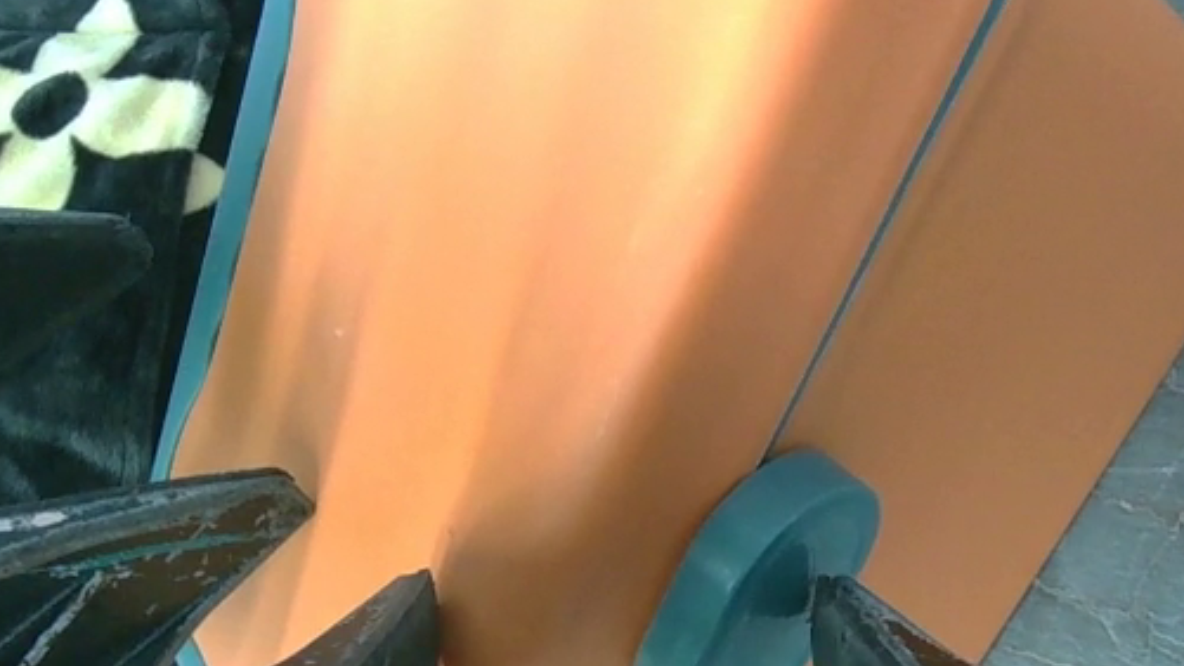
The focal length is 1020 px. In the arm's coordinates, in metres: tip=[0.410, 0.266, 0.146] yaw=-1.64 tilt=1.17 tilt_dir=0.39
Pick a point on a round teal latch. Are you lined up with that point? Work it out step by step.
Round teal latch: at (792, 530)
Where the gripper would land if lowered vertically: (626, 595)
Gap right in the picture ≈ 0.022 m
Gap up in the picture ≈ 0.010 m
Picture right, in the arm's axes = (cos(yaw), sin(yaw)) = (cos(-1.64), sin(-1.64)) = (-0.069, -0.998)
Picture up, in the arm's axes = (-sin(yaw), cos(yaw)) = (0.998, -0.069)
Move = gap right × picture right + gap up × picture up = 0.022 × (-0.069, -0.998) + 0.010 × (0.998, -0.069) = (0.008, -0.023) m
Goal = tip + move = (0.410, 0.266) + (0.008, -0.023) = (0.418, 0.243) m
Distance to move = √(0.008² + (-0.023)²) = 0.024 m
Lined up (within 0.02 m)? 0.024 ≥ 0.02, so no
